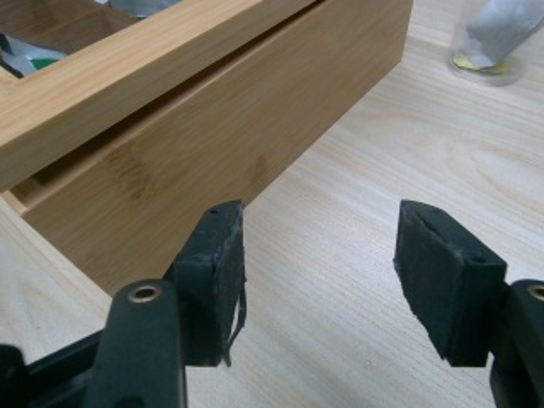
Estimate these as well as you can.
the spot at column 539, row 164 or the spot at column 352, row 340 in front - The spot at column 352, row 340
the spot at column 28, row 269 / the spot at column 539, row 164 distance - 25.9 cm
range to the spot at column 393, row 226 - 17.2 cm
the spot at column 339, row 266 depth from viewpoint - 16.2 cm
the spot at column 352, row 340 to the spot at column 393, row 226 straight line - 5.8 cm
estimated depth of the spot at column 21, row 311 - 16.5 cm
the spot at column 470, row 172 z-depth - 18.7 cm
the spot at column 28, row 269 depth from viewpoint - 17.8 cm
